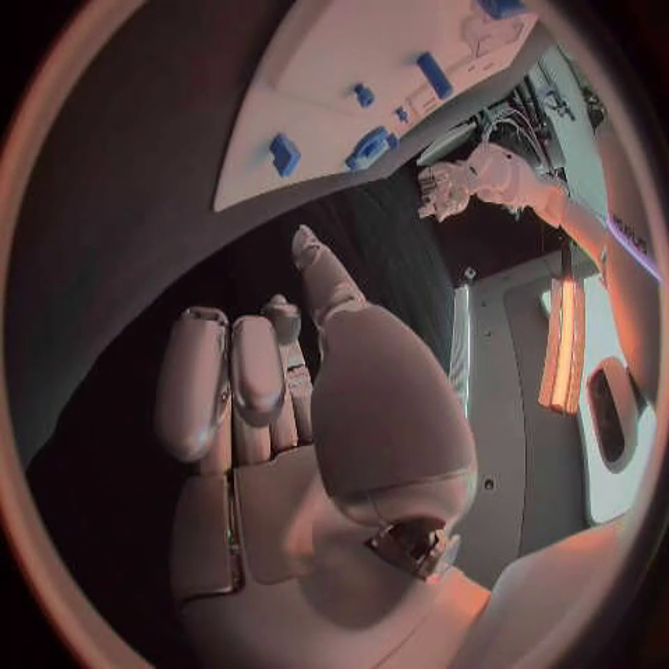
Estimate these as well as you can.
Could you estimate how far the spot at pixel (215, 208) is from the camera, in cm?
14cm
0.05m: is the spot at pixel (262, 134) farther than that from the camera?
yes
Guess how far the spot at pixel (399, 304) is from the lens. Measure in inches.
46in
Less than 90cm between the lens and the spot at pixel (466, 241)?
no
